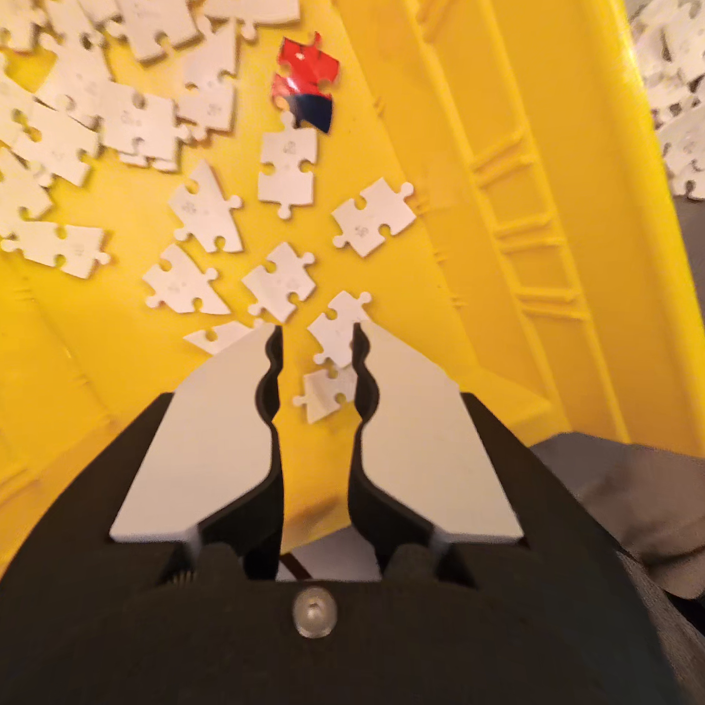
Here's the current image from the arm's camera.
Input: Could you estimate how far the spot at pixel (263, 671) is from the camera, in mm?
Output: 43
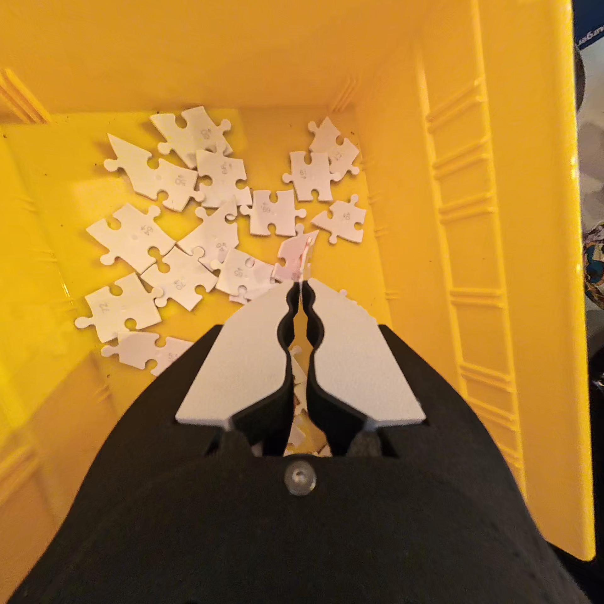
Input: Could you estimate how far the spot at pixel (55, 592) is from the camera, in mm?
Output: 37
